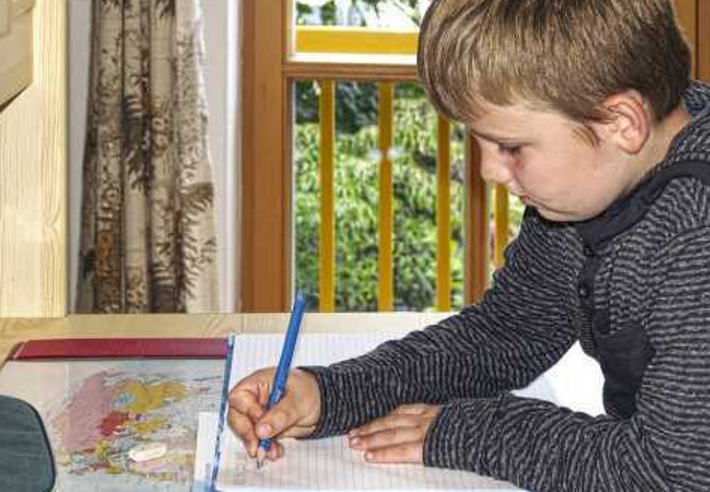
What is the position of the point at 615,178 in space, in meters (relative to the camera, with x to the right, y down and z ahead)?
(0.19, -0.05, 1.07)

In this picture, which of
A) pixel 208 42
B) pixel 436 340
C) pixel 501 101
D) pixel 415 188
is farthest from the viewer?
pixel 415 188

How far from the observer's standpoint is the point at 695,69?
10.0 ft

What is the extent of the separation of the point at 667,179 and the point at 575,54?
0.38ft

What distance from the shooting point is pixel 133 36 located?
2624 millimetres

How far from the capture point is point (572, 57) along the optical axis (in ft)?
3.29

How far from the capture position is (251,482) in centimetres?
103

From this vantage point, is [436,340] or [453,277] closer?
[436,340]

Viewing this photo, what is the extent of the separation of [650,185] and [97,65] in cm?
175

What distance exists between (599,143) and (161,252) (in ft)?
5.50

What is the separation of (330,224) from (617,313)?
2199mm

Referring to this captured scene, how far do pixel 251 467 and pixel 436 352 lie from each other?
0.27 m

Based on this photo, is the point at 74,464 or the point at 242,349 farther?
the point at 242,349

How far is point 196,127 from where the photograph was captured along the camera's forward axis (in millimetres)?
2603

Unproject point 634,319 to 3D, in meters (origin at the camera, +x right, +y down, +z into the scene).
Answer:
(0.21, 0.06, 1.09)

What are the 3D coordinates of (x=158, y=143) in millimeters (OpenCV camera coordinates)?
(-353, -184, 2629)

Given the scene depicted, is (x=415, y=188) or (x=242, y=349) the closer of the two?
(x=242, y=349)

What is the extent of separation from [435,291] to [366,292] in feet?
0.53

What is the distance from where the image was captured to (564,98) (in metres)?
1.01

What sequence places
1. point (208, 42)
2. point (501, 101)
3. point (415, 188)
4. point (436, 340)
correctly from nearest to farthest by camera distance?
point (501, 101) < point (436, 340) < point (208, 42) < point (415, 188)

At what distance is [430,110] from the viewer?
3292 millimetres

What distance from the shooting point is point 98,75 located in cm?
265

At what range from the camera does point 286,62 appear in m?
2.97
